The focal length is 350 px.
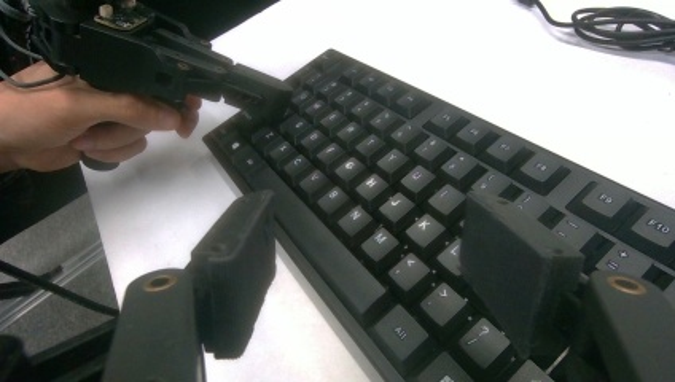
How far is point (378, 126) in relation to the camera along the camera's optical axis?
20.6 cm

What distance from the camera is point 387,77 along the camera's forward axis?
0.775 feet

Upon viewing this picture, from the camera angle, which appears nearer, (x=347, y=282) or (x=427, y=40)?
(x=347, y=282)

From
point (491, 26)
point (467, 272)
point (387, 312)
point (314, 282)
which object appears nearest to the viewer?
point (467, 272)

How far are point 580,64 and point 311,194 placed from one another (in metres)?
0.198

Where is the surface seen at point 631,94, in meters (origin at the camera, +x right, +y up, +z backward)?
(0.172, 0.056, -0.201)

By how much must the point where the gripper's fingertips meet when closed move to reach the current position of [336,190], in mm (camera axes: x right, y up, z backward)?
(-9, 7, -73)

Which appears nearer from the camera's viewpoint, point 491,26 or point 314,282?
point 314,282

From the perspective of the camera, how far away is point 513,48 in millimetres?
255

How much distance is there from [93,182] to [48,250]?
4.267 ft

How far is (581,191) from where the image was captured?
14.9 centimetres

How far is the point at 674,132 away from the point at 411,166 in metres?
0.136

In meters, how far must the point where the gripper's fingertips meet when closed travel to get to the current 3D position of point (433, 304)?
0.053

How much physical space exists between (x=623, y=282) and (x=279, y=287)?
5.86 inches

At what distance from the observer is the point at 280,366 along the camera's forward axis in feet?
0.515

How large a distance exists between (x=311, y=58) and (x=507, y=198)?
9.16 inches

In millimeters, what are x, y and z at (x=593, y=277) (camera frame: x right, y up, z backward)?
(48, -16, -65)

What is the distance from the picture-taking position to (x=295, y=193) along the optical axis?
202 mm

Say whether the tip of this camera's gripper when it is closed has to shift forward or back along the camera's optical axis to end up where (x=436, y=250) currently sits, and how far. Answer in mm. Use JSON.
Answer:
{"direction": "forward", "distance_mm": 40}

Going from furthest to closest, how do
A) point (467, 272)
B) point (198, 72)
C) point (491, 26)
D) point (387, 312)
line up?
point (491, 26)
point (198, 72)
point (387, 312)
point (467, 272)

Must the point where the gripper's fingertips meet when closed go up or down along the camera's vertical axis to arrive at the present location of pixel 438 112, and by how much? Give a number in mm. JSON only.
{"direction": "up", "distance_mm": 53}

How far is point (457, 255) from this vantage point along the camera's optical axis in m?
0.145

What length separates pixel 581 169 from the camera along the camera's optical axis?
156 millimetres

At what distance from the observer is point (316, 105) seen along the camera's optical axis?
236 millimetres

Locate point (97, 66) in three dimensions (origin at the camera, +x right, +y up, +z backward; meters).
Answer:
(-0.127, 0.067, -0.183)

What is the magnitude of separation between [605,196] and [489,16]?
210mm

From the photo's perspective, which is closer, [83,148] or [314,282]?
[314,282]
